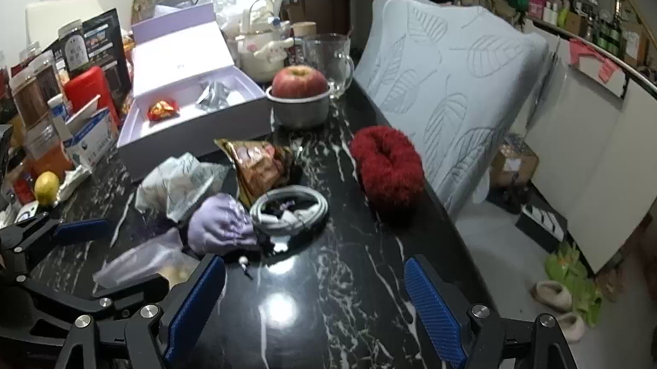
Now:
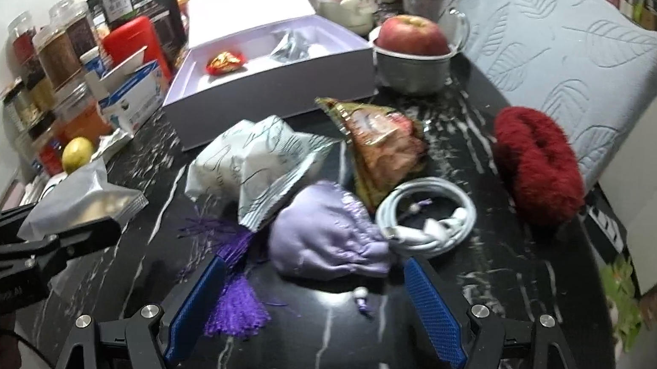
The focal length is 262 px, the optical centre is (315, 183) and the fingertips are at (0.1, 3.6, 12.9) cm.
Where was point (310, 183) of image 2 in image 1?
[213, 194]
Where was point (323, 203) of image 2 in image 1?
[217, 204]
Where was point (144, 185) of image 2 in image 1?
[104, 209]
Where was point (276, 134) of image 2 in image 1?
[189, 164]
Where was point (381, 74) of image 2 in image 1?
[275, 116]
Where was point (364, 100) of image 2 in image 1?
[261, 137]
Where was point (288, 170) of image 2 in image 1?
[196, 186]
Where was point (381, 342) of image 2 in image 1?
[258, 292]
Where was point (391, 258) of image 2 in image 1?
[260, 236]
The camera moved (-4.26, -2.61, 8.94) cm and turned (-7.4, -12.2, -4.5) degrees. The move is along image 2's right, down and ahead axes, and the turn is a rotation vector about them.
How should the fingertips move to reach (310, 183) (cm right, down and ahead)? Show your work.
In image 1: (213, 194)
Lens distortion: too large to triangulate
Depth ≈ 16.5 cm
Right of the camera = (x − centre x) × depth ÷ focal length = (310 − 315) × 16.5 ÷ 262 = -0.3 cm
Down from the camera = (y − centre y) × depth ÷ focal length = (183 − 183) × 16.5 ÷ 262 = 0.0 cm
Offset = (right, down, depth) − fingertips = (-0.3, 0.0, 16.5) − (0.1, 3.6, 12.9) = (-0.4, -3.6, 3.6) cm
Between the fingers? no
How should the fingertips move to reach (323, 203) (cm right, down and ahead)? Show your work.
In image 1: (217, 204)
Lens distortion: too large to triangulate
Depth ≈ 14.2 cm
Right of the camera = (x − centre x) × depth ÷ focal length = (323 − 315) × 14.2 ÷ 262 = 0.4 cm
Down from the camera = (y − centre y) × depth ÷ focal length = (203 − 183) × 14.2 ÷ 262 = 1.1 cm
Offset = (right, down, depth) − fingertips = (0.4, 1.1, 14.2) − (0.1, 3.6, 12.9) = (0.3, -2.5, 1.3) cm
Between the fingers? no
